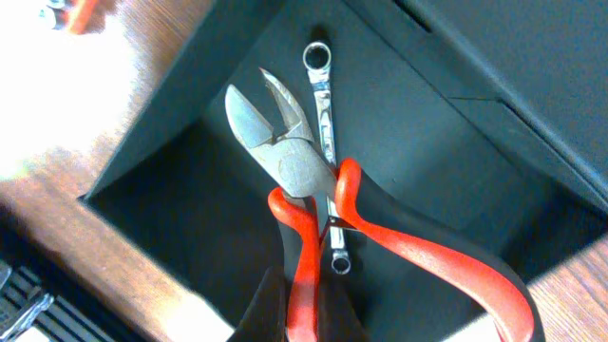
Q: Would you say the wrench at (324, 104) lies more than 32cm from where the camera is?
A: Nope
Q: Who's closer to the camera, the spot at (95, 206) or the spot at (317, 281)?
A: The spot at (317, 281)
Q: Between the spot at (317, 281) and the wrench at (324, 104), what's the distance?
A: About 14.6cm
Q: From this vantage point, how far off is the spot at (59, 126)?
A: About 25.6cm
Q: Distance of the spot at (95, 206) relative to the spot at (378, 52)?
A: About 19.3cm
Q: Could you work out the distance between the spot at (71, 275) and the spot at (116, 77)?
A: About 20.5cm
